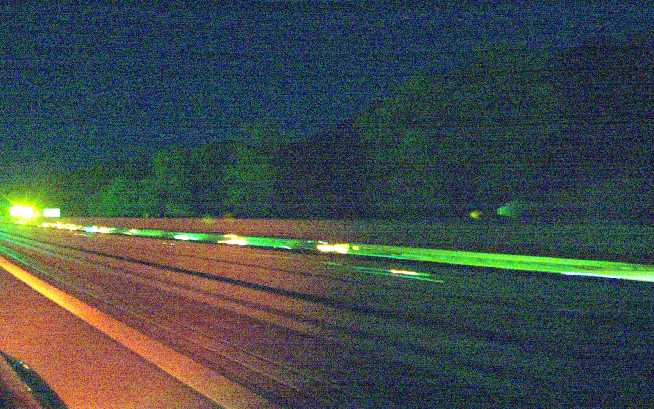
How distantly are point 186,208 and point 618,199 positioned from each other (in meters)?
76.9

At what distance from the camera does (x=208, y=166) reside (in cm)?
7001

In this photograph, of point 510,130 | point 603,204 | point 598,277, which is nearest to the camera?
point 598,277

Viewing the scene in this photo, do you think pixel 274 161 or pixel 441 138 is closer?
pixel 441 138

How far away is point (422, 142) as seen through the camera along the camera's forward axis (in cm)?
3454

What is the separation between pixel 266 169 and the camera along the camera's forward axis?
1994 inches

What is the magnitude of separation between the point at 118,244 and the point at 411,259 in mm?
37732

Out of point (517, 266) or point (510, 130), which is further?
point (510, 130)

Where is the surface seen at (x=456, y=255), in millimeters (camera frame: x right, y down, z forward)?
(1041, 400, 2898)

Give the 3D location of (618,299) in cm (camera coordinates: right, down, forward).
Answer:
(144, 46, 179)

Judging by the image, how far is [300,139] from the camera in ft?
181

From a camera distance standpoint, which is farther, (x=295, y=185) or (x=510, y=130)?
(x=295, y=185)

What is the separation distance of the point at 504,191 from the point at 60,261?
34.1m

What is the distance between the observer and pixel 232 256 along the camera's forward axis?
48.8ft

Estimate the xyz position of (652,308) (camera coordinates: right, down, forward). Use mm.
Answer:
(1514, 470, 1693)

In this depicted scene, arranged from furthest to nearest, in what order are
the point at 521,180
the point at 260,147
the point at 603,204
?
1. the point at 603,204
2. the point at 260,147
3. the point at 521,180

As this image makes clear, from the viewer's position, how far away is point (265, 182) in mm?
49599

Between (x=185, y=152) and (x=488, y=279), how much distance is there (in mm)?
76838

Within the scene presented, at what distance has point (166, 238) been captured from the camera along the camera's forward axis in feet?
21.1

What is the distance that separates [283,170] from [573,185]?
197ft

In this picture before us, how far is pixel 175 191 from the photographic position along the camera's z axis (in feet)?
236

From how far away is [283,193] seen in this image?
250 feet

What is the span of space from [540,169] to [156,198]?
66.7 meters
